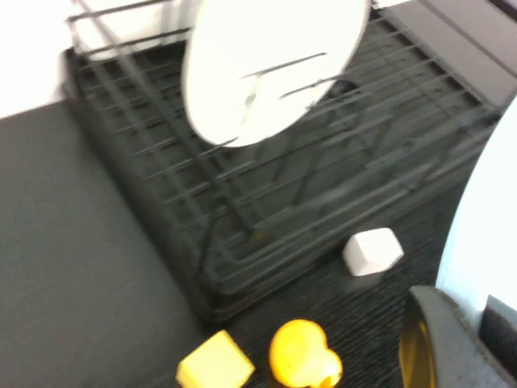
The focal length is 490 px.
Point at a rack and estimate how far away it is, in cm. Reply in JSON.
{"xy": [282, 201], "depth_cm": 47.6}
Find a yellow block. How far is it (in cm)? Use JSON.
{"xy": [215, 364], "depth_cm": 34.1}
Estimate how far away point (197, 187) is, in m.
0.461
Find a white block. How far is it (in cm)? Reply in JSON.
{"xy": [372, 250], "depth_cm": 43.4}
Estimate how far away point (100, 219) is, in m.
0.432
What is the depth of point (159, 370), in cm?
36.3
